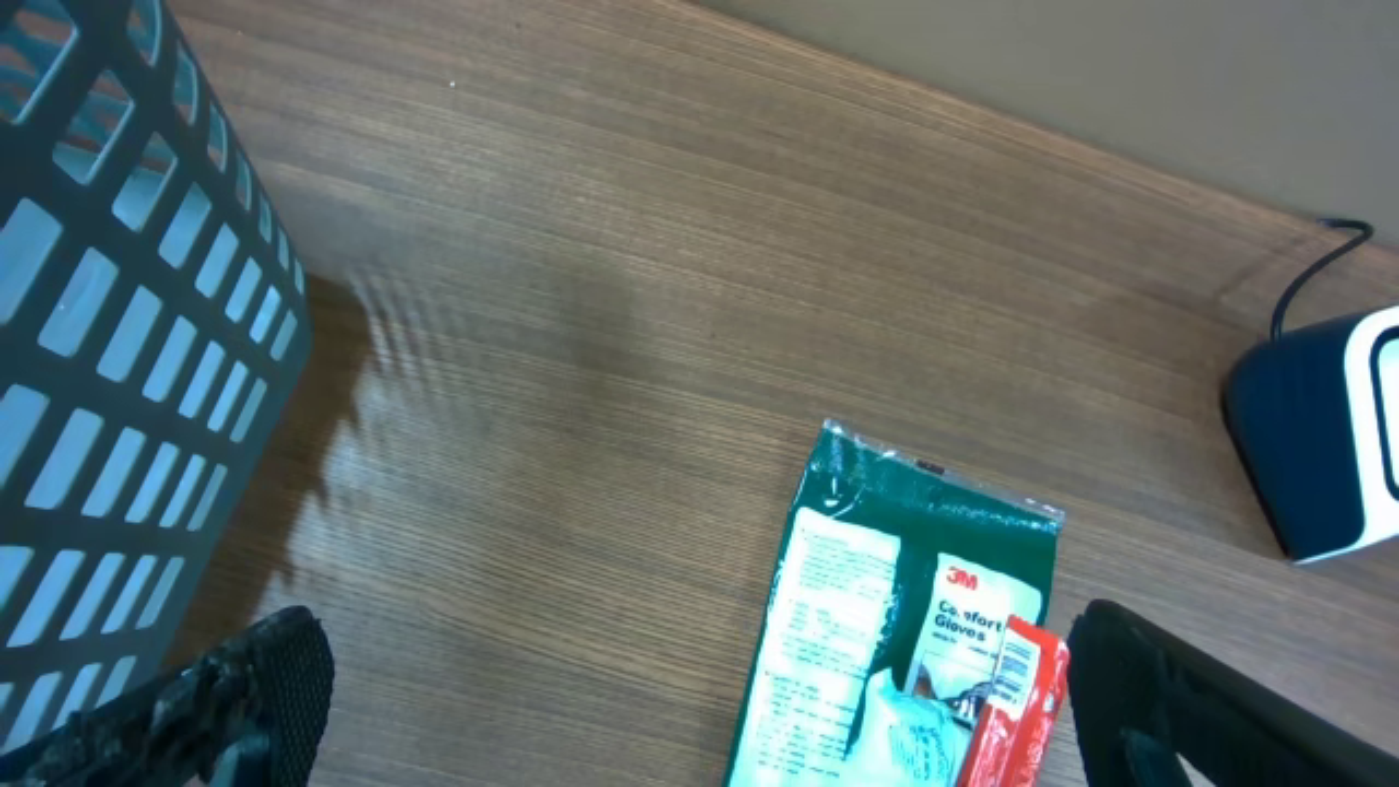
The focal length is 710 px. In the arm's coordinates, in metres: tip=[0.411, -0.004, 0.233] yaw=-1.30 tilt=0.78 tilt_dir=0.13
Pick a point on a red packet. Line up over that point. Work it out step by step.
Red packet: at (1017, 713)
Spot straight below the gripper: (622, 632)
Error right in the picture ≈ 0.181 m
Error up in the picture ≈ -0.035 m
Picture right, in the arm's axes = (cos(yaw), sin(yaw)) = (cos(-1.30), sin(-1.30)) = (0.267, -0.964)
Picture up, in the arm's axes = (-sin(yaw), cos(yaw)) = (0.964, 0.267)
Move = error right × picture right + error up × picture up = 0.181 × (0.267, -0.964) + (-0.035) × (0.964, 0.267) = (0.015, -0.184) m
Target = tip + move = (0.411, -0.004) + (0.015, -0.184) = (0.426, -0.188) m
Length of the move = √(0.015² + (-0.184)²) = 0.185 m
Already lined up (within 0.02 m)? 0.185 ≥ 0.02, so no
